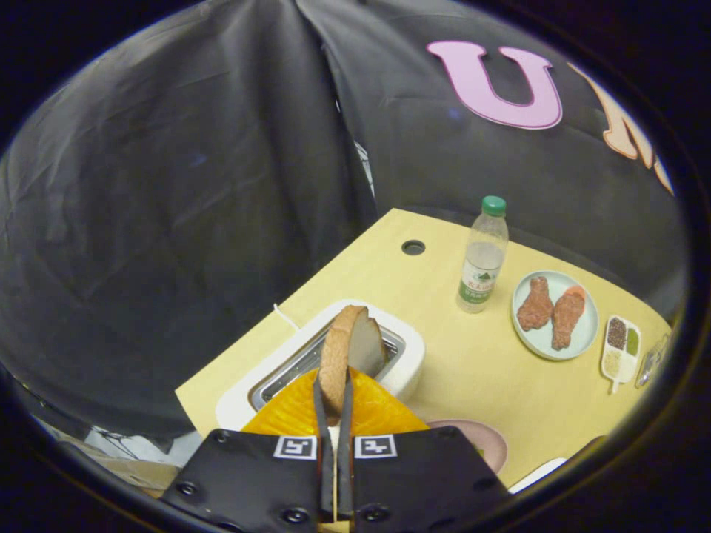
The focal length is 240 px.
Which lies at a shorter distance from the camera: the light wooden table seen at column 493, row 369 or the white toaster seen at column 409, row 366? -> The white toaster.
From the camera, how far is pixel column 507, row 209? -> 54 centimetres.
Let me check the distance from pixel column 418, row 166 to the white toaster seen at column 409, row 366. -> 61 centimetres.
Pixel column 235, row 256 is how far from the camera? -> 60 centimetres.
